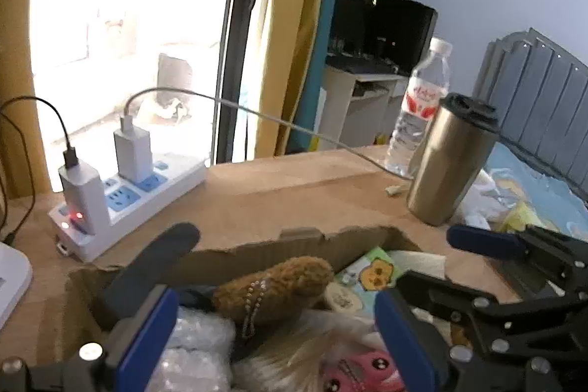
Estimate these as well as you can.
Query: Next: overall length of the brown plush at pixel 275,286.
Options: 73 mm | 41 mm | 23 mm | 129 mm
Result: 73 mm
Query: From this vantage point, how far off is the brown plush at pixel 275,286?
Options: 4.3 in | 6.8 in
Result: 6.8 in
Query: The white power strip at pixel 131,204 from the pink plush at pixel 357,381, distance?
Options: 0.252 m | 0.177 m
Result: 0.252 m
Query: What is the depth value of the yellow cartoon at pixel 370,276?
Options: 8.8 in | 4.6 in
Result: 8.8 in
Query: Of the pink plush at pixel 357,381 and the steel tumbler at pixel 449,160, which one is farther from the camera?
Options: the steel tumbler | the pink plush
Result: the steel tumbler
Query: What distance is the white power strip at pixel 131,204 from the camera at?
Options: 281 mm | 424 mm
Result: 281 mm
